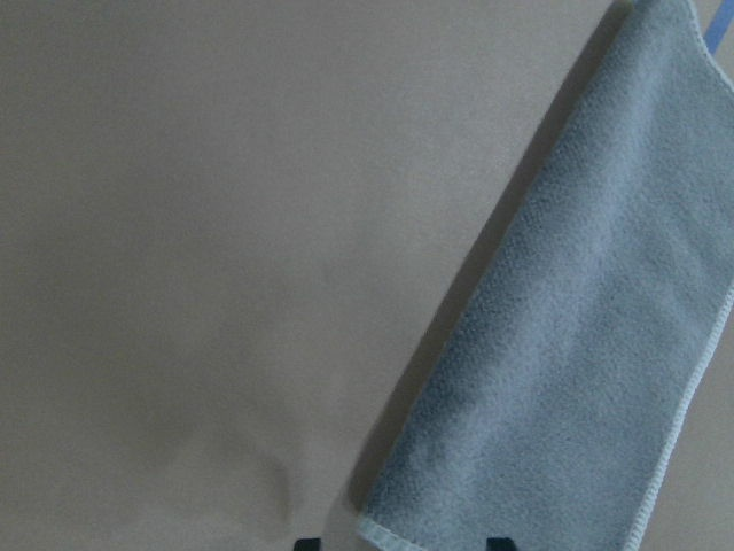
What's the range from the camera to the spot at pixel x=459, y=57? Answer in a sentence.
The depth is 20.2 cm.
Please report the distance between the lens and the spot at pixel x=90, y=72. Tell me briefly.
15.6 cm, roughly.
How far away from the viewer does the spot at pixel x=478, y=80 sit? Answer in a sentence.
It's roughly 20.5 cm from the lens.
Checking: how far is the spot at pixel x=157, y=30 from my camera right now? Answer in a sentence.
Its depth is about 16.3 cm.
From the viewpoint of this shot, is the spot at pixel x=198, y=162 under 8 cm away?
Nope
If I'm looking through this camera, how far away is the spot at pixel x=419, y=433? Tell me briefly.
Maybe 18.0 cm.
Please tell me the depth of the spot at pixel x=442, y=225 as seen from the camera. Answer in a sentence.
The depth is 19.7 cm.
